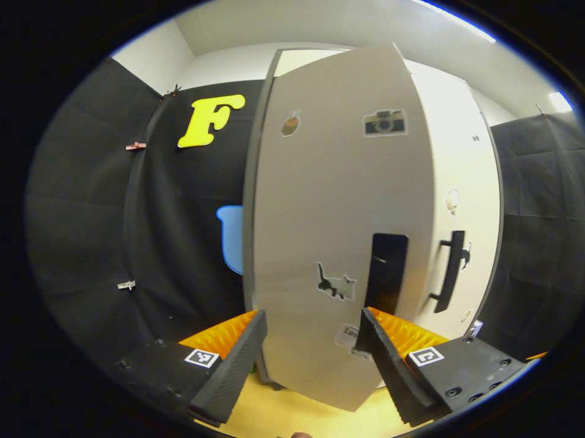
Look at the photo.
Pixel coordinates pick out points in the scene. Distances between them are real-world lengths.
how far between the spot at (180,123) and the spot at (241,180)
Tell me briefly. Straight line: 49 cm.
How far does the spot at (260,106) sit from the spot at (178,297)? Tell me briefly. About 88 cm, straight-line.
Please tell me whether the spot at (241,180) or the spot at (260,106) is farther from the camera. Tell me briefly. The spot at (241,180) is the more distant one.
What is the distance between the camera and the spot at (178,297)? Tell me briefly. The camera is 70 cm from the spot at (178,297).
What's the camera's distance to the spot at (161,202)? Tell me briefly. Around 69 cm.
